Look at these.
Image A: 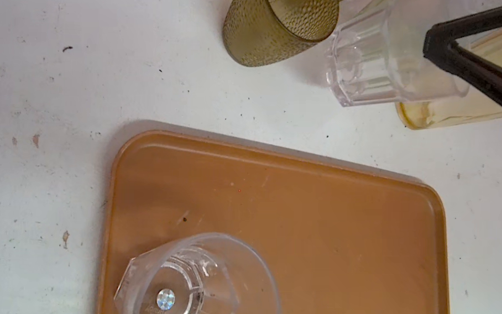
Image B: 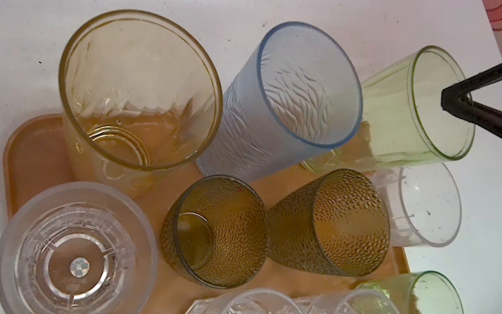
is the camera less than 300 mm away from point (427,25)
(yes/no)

no

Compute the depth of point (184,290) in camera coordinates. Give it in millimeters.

308

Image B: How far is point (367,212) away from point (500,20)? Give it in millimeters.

619

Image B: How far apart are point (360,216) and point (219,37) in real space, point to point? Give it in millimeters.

223

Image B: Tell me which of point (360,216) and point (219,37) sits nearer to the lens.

point (360,216)

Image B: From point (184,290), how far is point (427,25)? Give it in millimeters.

520

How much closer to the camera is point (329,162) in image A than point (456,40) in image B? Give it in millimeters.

241

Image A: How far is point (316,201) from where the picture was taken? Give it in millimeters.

355

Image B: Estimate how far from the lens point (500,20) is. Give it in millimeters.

734

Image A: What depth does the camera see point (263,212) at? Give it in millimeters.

321

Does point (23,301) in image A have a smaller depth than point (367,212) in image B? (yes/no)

yes

